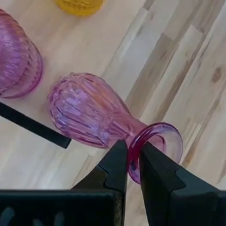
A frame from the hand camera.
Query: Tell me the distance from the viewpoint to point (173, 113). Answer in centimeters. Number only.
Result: 42.0
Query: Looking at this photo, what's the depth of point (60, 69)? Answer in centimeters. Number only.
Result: 22.6
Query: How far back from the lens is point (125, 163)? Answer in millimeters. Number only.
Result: 78
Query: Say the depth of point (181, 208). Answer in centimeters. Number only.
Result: 5.1
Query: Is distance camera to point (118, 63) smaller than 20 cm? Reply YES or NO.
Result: NO
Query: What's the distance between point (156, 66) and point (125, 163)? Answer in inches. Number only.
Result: 14.0
